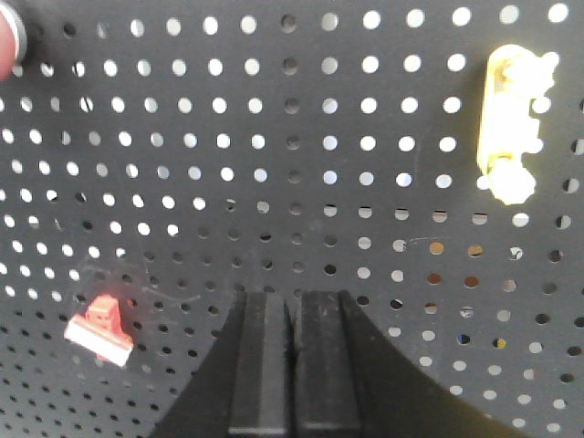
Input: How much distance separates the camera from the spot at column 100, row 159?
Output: 22.2 centimeters
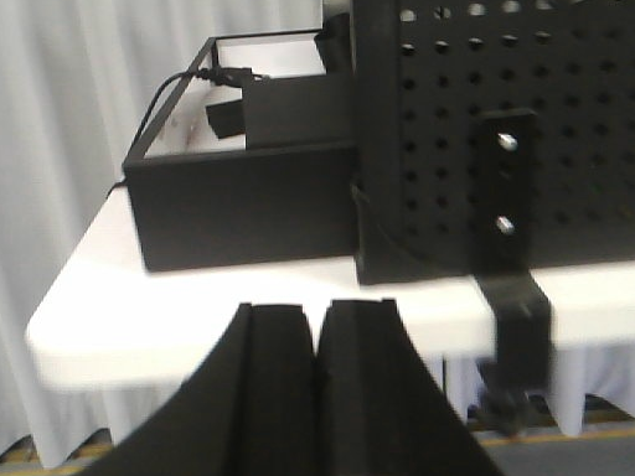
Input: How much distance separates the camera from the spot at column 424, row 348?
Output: 33.3 centimeters
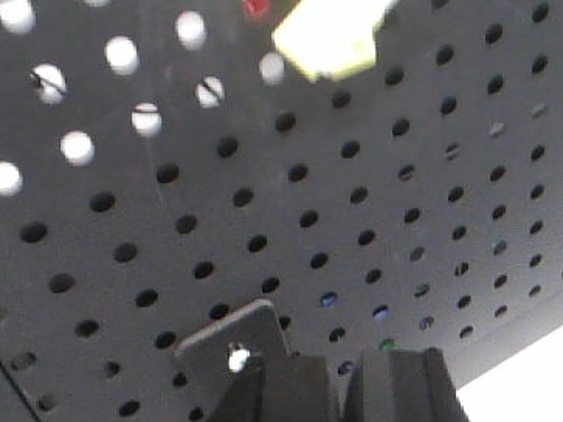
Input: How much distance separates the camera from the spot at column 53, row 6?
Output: 15.5 centimeters
